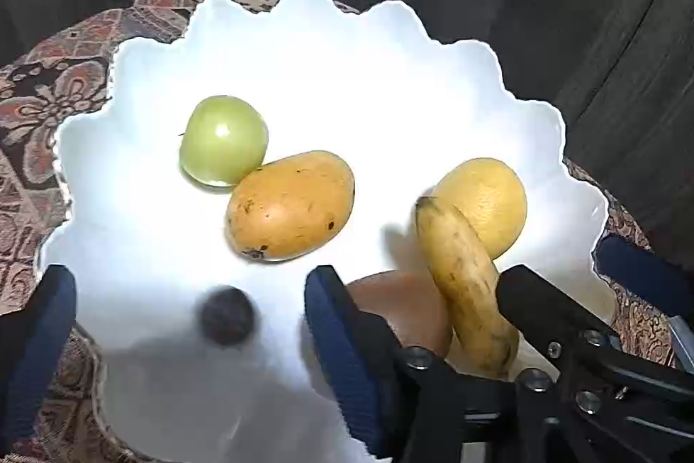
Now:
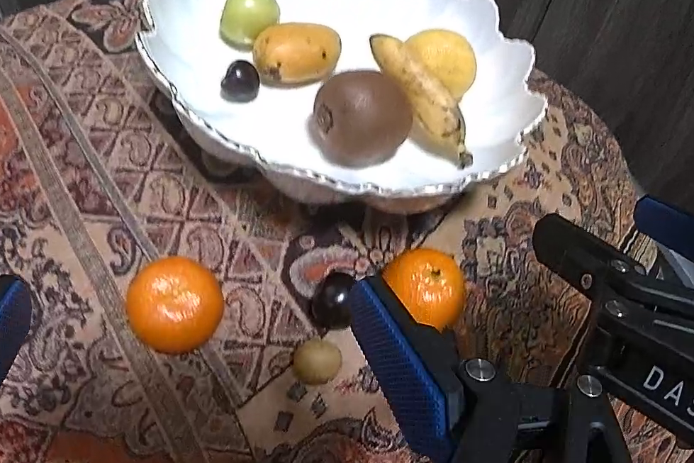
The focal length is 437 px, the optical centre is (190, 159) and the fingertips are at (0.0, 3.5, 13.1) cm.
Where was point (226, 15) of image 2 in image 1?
[188, 146]
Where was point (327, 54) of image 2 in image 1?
[335, 221]
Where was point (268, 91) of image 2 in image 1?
[249, 277]
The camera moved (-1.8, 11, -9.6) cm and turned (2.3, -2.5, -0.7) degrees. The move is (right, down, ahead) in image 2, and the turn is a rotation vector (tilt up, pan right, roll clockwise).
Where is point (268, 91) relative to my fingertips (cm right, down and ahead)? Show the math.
Same point in image 1: (249, 277)
Lens distortion: small
With the camera's turn undone = (249, 277) rotated by (-2.3, 2.5, 0.7) degrees = (268, 298)
Shift in y = 298 - 91 = 207 px
Pixels from centre = 298 - 159 = 139 px
Depth = (focal length · move down - pixels from centre · move ahead) / shift = (437 · 11 - 139 · (-9.6)) / 207 = (4807 - (-1334.4)) / 207 = 6141.4 / 207 = 29.7 cm
Right of the camera = (x - centre x) · depth / focal length = (268 - 190) · 29.7 / 437 = 5.3 cm
Down from the camera = (y - centre y) · depth / focal length = (91 - 159) · 29.7 / 437 = -4.6 cm
Offset = (right, down, depth) - fingertips = (5.3, -4.6, 29.7) - (0.0, 3.5, 13.1) = (5.3, -8.1, 16.6) cm
If I closed now, would that point be between the fingertips? no
